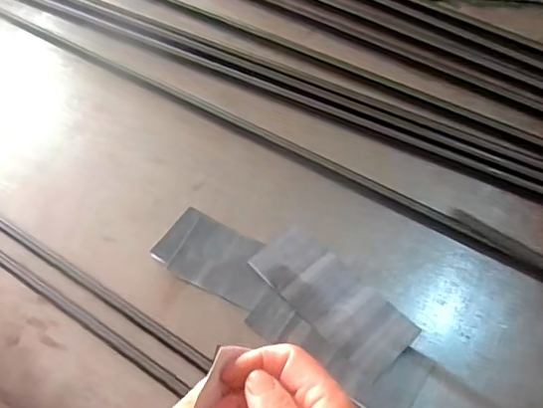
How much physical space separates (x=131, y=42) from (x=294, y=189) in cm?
29.1

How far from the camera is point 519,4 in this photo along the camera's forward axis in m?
0.694

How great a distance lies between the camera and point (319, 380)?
0.989 feet

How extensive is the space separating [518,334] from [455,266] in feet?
0.265

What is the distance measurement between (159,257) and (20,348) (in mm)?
153

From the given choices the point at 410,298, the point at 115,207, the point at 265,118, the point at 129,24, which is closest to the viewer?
the point at 410,298

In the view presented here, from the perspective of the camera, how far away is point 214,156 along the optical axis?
61.2cm

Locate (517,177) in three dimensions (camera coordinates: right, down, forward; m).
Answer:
(0.254, -0.027, 0.578)

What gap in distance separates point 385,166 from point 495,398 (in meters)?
0.249

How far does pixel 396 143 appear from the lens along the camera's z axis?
61.7cm

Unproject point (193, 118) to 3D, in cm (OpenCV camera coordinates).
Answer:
(-8.8, -9.6, 63.4)

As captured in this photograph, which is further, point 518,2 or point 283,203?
point 518,2

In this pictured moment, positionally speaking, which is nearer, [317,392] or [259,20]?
[317,392]

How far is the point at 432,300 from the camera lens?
0.524 meters

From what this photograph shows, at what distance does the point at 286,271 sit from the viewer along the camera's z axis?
543mm

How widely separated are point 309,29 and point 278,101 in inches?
4.58

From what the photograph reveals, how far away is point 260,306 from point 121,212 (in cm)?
17.6

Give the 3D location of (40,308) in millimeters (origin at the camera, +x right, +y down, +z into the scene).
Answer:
(-223, 101, 541)

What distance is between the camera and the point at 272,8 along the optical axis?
0.723m

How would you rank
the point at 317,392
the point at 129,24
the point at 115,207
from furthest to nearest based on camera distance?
the point at 129,24, the point at 115,207, the point at 317,392

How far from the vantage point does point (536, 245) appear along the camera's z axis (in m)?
0.543

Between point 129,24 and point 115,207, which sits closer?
point 115,207

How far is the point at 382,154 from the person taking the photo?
1.998 feet
